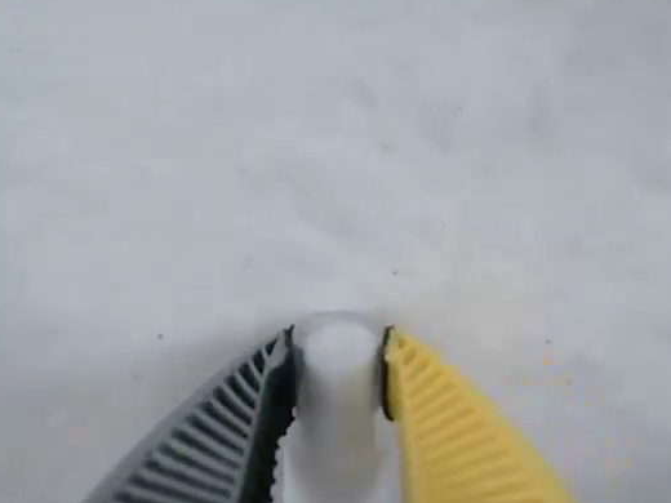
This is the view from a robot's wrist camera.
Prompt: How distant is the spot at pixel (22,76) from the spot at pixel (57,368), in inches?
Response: 3 inches.

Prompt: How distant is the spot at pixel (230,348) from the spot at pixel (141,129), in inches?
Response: 2 inches.

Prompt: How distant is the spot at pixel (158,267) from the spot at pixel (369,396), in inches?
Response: 2 inches.

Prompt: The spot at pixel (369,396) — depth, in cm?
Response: 13 centimetres.

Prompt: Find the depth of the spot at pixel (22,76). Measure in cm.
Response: 12 centimetres.

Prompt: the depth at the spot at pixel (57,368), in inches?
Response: 6 inches.

